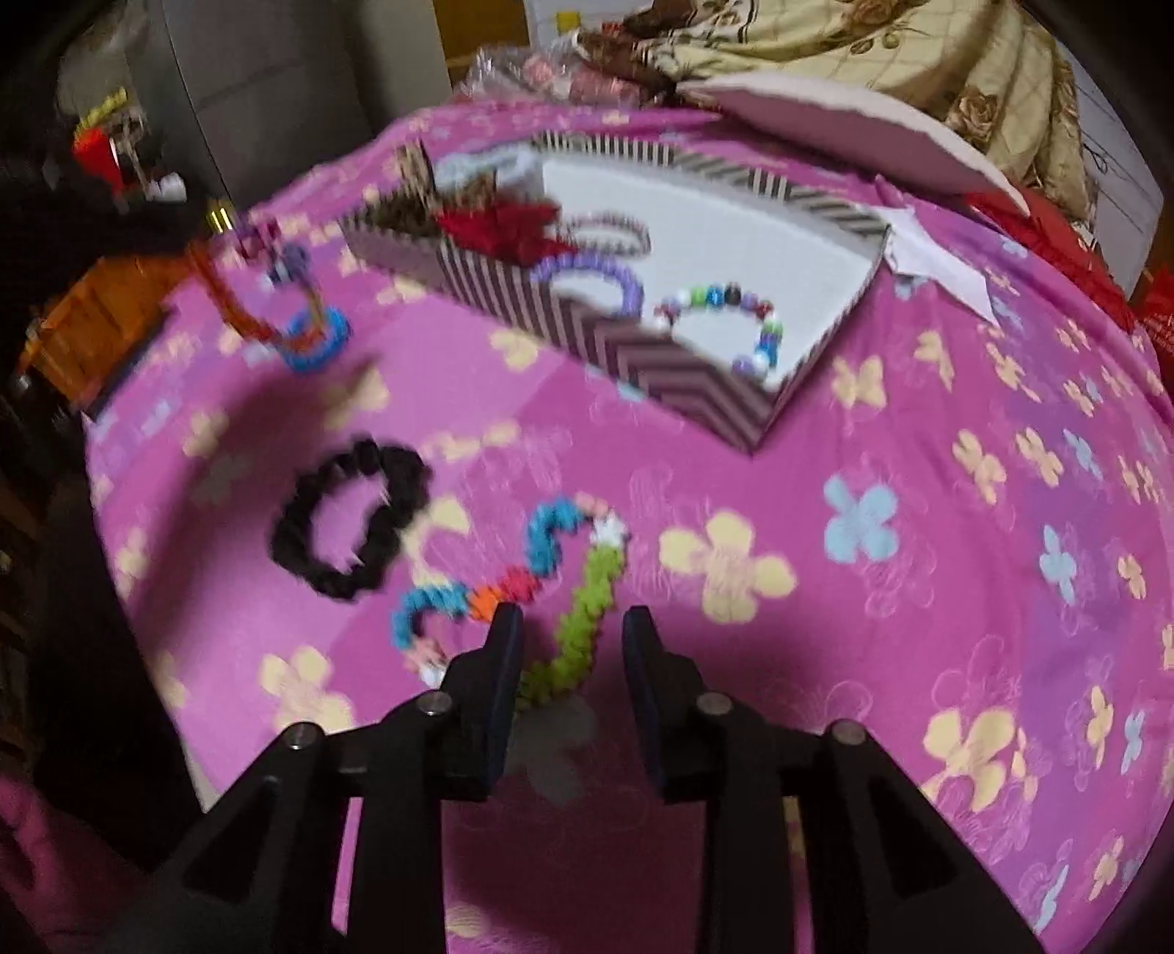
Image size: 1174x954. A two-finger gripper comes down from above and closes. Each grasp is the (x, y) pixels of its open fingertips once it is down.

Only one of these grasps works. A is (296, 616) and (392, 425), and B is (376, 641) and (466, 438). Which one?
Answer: A

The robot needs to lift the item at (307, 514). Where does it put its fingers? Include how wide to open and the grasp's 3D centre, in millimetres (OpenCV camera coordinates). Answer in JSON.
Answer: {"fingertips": [[274, 594], [425, 432]], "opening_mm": 90, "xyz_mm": [-85, 4, 160]}

